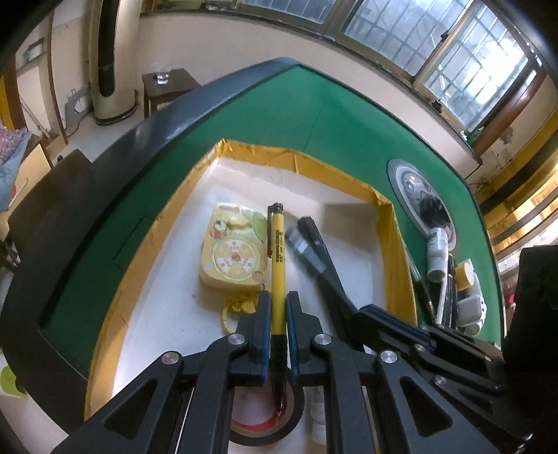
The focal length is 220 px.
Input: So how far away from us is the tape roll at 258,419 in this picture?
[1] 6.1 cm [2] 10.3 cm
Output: 2
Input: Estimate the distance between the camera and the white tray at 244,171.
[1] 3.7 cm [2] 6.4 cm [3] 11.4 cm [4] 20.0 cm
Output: 4
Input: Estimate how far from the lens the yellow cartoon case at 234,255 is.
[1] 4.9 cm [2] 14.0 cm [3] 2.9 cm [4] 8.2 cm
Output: 2
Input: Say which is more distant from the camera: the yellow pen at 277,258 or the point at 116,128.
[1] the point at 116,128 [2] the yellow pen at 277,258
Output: 1
